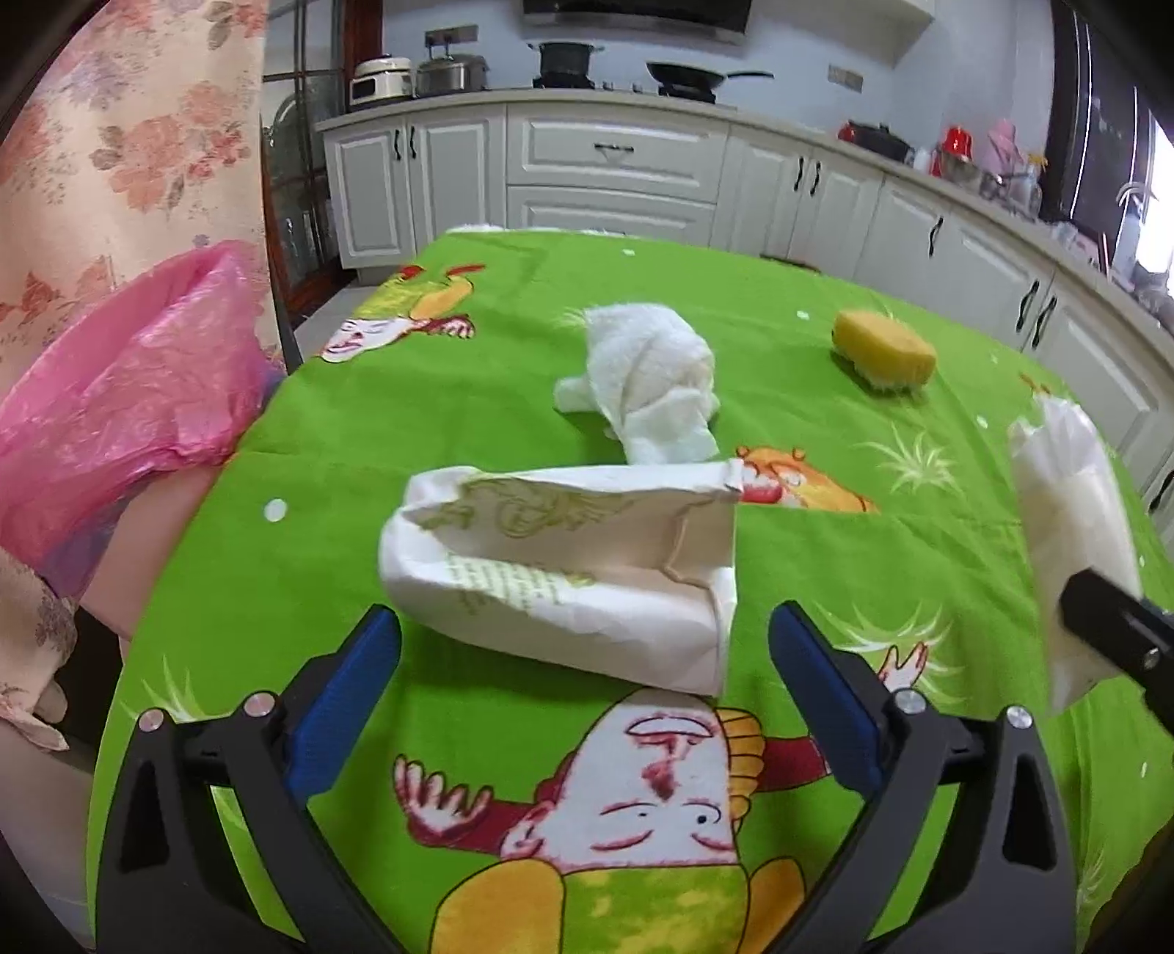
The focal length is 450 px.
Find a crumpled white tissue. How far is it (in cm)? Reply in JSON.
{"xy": [652, 390], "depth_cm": 15.9}
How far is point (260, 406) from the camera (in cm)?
20.2
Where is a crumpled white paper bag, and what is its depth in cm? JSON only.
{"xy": [563, 564], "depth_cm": 11.6}
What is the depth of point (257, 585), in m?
0.130
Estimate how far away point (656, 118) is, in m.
1.105
